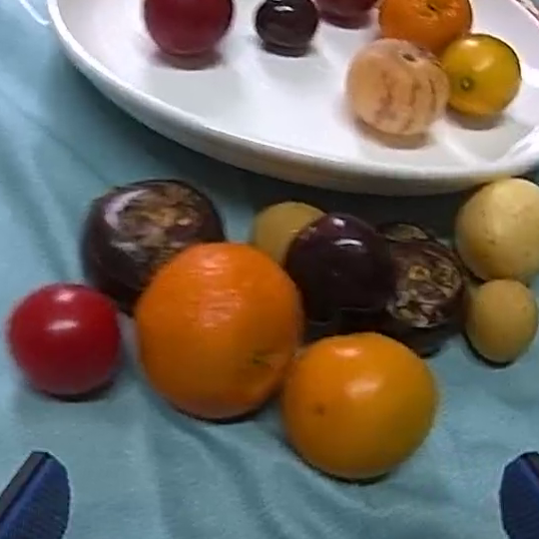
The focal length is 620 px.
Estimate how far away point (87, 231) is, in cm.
17.4
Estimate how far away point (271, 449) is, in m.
0.160
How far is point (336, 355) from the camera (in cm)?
15.1
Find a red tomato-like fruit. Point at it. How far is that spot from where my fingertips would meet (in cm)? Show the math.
Where the fingertips would meet: at (280, 450), depth ~ 13.1 cm
Red tomato-like fruit: at (66, 338), depth ~ 14.9 cm
Ahead = object depth - fingertip depth = 14.9 - 13.1 = 1.8 cm
Right of the fingertips ~ -5.4 cm
Down from the fingertips ~ -2.2 cm
Total distance = sqrt(ahead**2 + right**2 + down**2) = sqrt(1.8**2 + (-5.4)**2 + (-2.2)**2) = 6.1 cm
